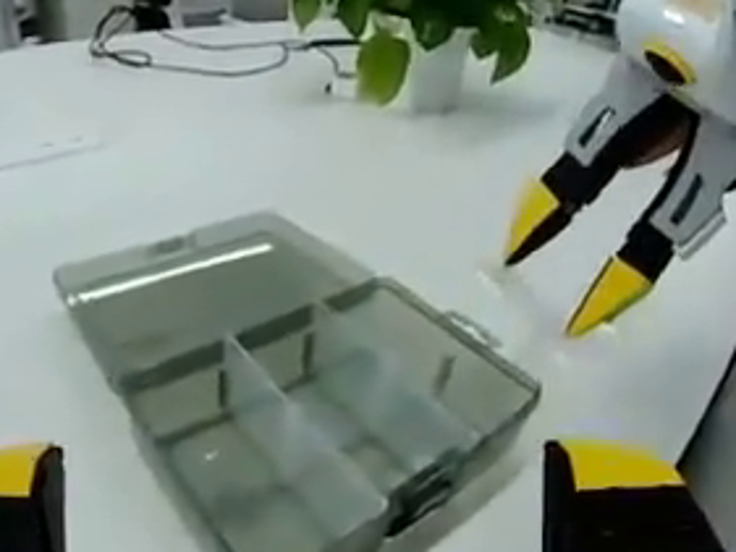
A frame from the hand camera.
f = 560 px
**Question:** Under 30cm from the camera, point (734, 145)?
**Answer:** yes

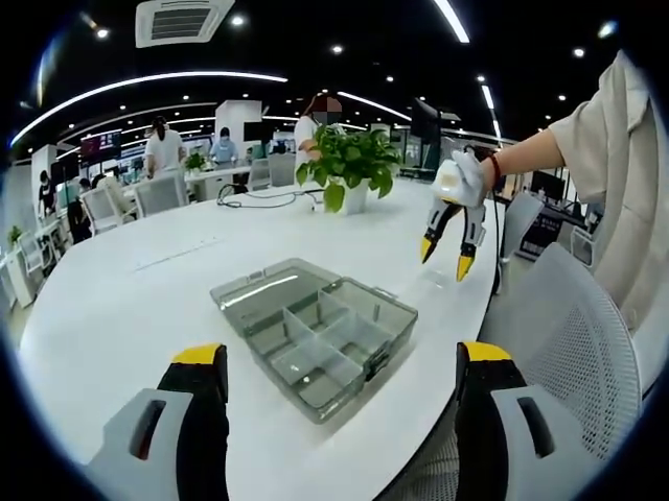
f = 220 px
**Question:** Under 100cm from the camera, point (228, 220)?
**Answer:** yes

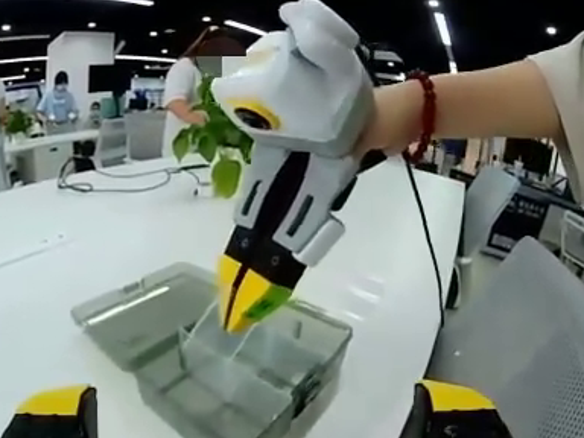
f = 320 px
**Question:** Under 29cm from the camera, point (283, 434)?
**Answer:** yes

